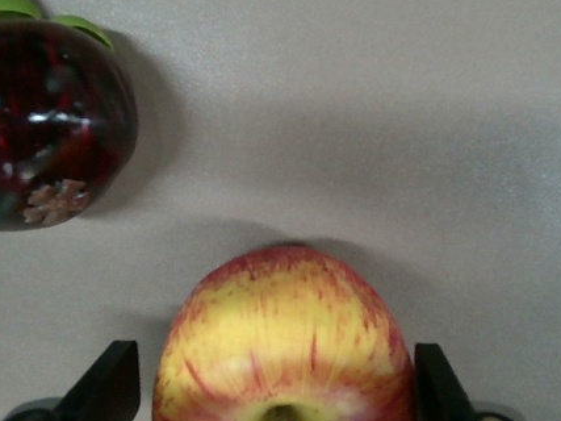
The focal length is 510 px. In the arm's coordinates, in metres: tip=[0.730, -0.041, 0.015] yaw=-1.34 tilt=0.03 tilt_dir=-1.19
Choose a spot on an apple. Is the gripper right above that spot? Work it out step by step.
Apple: at (284, 386)
Where the gripper would land: (275, 374)
Error right in the picture ≈ 0.004 m
Error up in the picture ≈ 0.020 m (measured parallel to the ground, though from here the point appears below the landing spot)
Picture right, in the arm's axes = (cos(yaw), sin(yaw)) = (cos(-1.34), sin(-1.34)) = (0.229, -0.973)
Picture up, in the arm's axes = (-sin(yaw), cos(yaw)) = (0.973, 0.229)
Move = error right * picture right + error up * picture up = 0.004 * (0.229, -0.973) + 0.020 * (0.973, 0.229) = (0.020, 0.001) m
Target = tip + move = (0.730, -0.041) + (0.020, 0.001) = (0.750, -0.040) m
Length of the move = sqrt(0.020^2 + 0.001^2) = 0.02002 m
Lined up (within 0.02 m)? 0.02002 >= 0.02, so no
